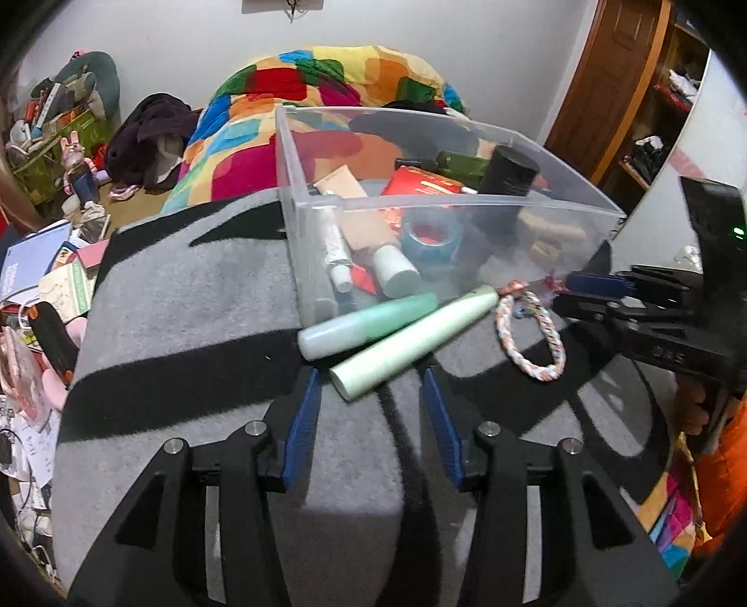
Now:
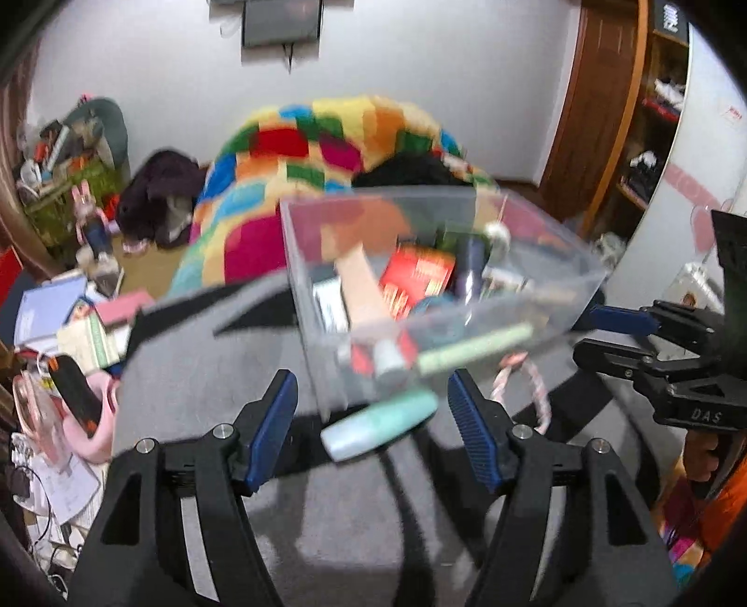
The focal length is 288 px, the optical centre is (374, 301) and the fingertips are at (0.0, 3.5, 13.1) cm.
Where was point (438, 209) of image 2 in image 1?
[441, 138]
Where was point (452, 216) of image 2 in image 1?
[455, 148]
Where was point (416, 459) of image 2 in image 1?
[418, 390]
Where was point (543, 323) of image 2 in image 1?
[553, 256]
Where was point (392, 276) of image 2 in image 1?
[393, 191]
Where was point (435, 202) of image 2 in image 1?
[438, 128]
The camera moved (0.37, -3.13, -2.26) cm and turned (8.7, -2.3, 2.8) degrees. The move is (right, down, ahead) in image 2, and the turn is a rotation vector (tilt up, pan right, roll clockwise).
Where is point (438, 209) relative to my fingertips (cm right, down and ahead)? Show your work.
Match in image 1: (441, 138)
Lens distortion: too large to triangulate
Depth by eye ≈ 27.8 cm
Right of the camera ≈ 6.5 cm
Down from the camera ≈ -9.4 cm
Offset = (right, down, depth) - fingertips = (6.5, -9.4, 27.8) - (0.0, 3.5, 13.1) = (6.5, -12.9, 14.7) cm
Between the fingers? no
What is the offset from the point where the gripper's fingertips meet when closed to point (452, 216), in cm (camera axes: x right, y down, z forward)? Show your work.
Match in image 1: (455, 148)
Lens distortion: too large to triangulate
Depth by eye ≈ 28.9 cm
Right of the camera ≈ 8.3 cm
Down from the camera ≈ -9.0 cm
Offset = (right, down, depth) - fingertips = (8.3, -9.0, 28.9) - (0.0, 3.5, 13.1) = (8.3, -12.5, 15.8) cm
Between the fingers? no
